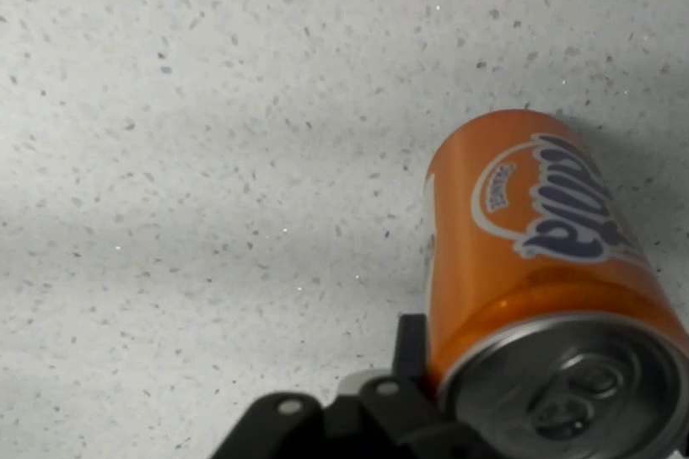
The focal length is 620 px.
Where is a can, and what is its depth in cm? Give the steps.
Location: (562, 373)
Edges: (427, 368), (642, 251)
Size in the image = √((642 - 427)² + (368 - 251)²) = 245 px
Physical size ≈ 5.7 cm
Distance = focal length · physical size / size in the image = 620 · 5.7 / 245 = 14.4 cm
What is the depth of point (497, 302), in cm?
12.7
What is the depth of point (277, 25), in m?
0.192
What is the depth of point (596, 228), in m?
0.143
